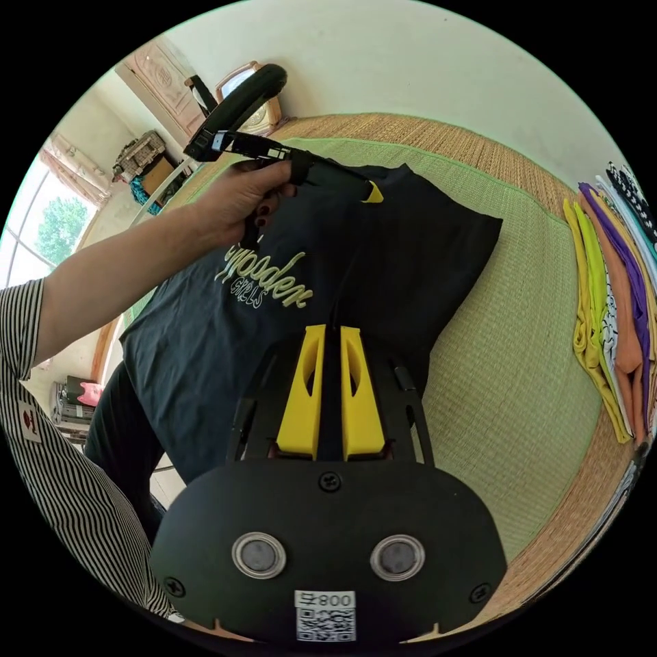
When pixel (157, 319) and pixel (377, 297) are compared by camera distance, the farther is pixel (157, 319).
Pixel (233, 248) appears at a camera distance of 279 mm.
The distance separating pixel (259, 351) and pixel (191, 192) is roughly 747 mm.
Straight-line distance, pixel (233, 248) to pixel (475, 194): 392 mm.
Straight-line distance, pixel (246, 308) to pixel (157, 319): 241 mm.
The nearer to the camera, of pixel (191, 192) and pixel (475, 194), is pixel (475, 194).
The picture puts pixel (246, 308) at a depth of 233 mm.
In this image, the depth of pixel (259, 351) is roughly 210 mm.
